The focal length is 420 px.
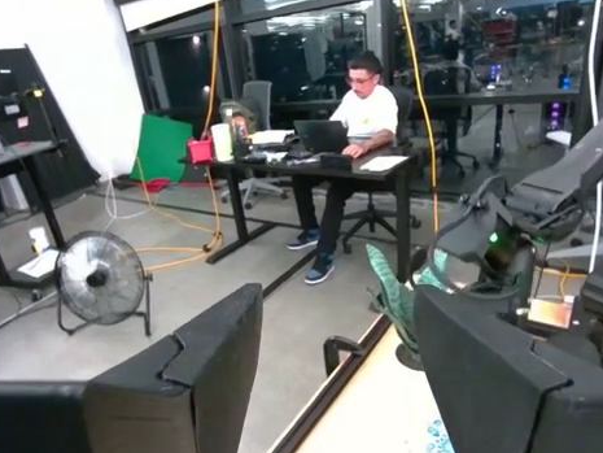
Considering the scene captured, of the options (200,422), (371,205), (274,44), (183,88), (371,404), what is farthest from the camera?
(183,88)

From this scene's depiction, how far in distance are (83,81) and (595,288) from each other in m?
5.13

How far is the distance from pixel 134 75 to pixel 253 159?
3.23 m

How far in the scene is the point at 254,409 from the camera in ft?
5.95

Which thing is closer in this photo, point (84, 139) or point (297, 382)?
point (297, 382)

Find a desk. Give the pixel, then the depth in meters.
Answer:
(379, 175), 2.134 meters

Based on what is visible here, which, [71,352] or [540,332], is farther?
[71,352]

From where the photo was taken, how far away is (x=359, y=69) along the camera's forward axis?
7.974ft

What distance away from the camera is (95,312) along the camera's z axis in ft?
7.67

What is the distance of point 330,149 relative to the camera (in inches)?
99.16

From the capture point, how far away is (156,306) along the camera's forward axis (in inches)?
104.77

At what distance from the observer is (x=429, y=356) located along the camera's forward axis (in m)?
0.09

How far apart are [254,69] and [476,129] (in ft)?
6.90

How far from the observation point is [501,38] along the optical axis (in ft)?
10.91

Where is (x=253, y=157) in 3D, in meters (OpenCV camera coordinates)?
(-0.304, -0.436, 2.663)

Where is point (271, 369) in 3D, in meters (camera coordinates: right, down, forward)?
(-0.145, 0.692, 2.031)

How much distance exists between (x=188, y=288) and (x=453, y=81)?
8.888 feet

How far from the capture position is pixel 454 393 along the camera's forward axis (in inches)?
3.27
